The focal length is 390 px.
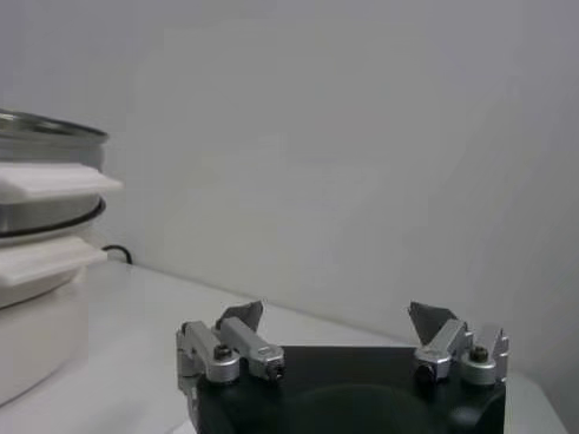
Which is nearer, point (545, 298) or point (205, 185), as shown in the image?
point (545, 298)

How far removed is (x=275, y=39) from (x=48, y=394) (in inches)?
19.17

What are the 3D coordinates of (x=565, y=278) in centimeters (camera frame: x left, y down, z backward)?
(-35.0, 7.8, -46.0)

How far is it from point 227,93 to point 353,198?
24.2 centimetres

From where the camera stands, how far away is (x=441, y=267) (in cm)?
50.9

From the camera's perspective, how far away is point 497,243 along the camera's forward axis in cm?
48.2

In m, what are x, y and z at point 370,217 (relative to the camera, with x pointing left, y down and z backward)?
(-0.114, 0.001, -0.531)

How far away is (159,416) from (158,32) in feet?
1.737

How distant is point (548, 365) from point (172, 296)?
52.5 centimetres

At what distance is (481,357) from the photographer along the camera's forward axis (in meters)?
0.143

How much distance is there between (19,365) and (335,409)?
11.52 inches

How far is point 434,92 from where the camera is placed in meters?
0.483

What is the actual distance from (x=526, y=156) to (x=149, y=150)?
0.544 m

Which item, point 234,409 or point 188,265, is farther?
point 188,265

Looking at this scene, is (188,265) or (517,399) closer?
(517,399)

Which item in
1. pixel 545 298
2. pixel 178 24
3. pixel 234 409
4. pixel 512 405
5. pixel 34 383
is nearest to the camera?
pixel 234 409

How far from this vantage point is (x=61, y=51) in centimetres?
65.4

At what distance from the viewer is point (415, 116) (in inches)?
19.45

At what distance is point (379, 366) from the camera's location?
0.494ft

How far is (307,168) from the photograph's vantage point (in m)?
0.551

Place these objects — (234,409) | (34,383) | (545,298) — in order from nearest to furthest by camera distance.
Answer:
(234,409)
(34,383)
(545,298)

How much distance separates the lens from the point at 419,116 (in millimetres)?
492

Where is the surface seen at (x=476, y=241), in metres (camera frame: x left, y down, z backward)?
(-0.247, 0.032, -0.490)
